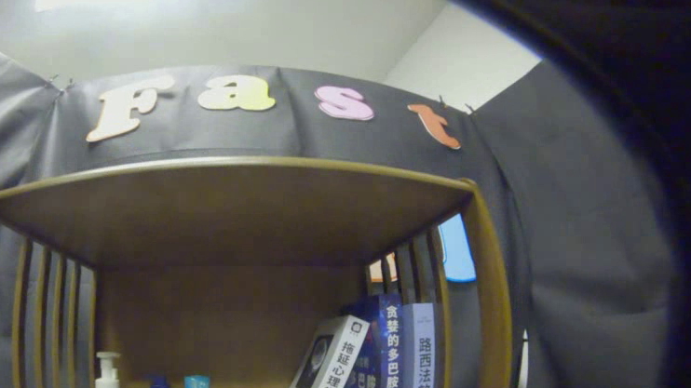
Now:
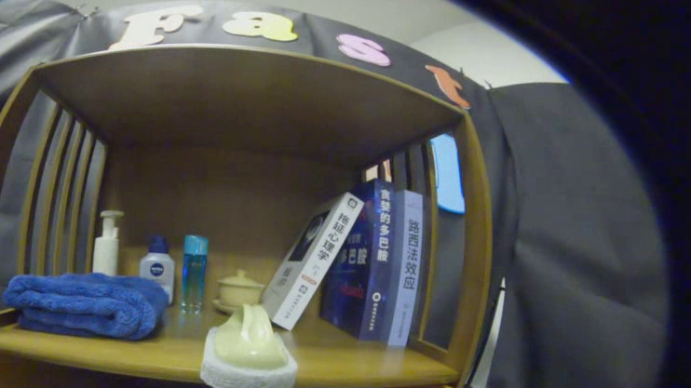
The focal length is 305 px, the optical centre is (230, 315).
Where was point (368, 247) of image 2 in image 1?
[376, 374]
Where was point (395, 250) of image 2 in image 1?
[405, 373]
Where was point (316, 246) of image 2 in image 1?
[320, 381]
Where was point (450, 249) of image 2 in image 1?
[465, 324]
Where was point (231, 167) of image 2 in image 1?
[226, 284]
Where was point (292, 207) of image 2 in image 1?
[295, 322]
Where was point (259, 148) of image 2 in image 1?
[252, 261]
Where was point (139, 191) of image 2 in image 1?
[134, 318]
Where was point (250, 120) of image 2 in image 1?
[235, 239]
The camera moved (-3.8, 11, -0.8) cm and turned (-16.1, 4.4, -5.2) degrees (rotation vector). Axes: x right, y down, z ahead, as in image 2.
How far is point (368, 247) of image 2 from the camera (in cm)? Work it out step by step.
Same point in image 1: (376, 374)
Lens distortion: too large to triangulate
Depth by eye ~ 38.9 cm
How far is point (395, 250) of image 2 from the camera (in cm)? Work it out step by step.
Same point in image 1: (405, 373)
Lens distortion: too large to triangulate
Depth by eye ~ 37.5 cm
